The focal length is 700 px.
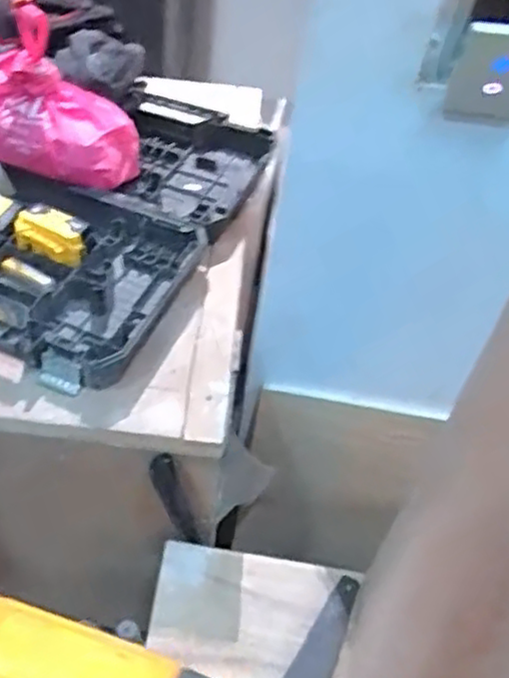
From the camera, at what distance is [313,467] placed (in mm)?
1264

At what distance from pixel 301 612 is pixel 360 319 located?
0.429 m

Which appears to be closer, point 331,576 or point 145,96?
point 331,576

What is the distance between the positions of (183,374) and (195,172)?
45.6 centimetres

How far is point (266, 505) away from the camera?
4.342ft

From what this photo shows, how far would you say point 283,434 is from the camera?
50.23 inches

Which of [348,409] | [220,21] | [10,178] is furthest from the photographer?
[220,21]

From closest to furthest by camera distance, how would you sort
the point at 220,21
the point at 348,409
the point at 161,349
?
the point at 161,349, the point at 348,409, the point at 220,21

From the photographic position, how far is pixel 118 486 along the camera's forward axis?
3.059 feet

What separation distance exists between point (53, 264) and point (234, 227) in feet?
0.962

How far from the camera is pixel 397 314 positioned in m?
1.067

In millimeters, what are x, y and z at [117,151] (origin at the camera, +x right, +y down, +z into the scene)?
(-215, -295, 1087)

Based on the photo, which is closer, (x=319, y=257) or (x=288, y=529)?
(x=319, y=257)

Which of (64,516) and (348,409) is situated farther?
(348,409)

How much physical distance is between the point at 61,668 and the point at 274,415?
102.8cm

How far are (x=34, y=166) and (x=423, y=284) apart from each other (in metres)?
0.622

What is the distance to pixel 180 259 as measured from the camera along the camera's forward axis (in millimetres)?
1024

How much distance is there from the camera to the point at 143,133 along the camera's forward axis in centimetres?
123.8

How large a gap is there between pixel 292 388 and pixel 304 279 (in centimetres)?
17.6

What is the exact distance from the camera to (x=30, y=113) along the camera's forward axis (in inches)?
41.26

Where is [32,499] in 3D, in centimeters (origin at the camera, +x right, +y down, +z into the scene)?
(-30.4, 22.0, 95.2)

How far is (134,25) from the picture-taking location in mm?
1905

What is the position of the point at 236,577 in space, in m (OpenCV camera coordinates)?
(-0.025, 0.327, 0.981)
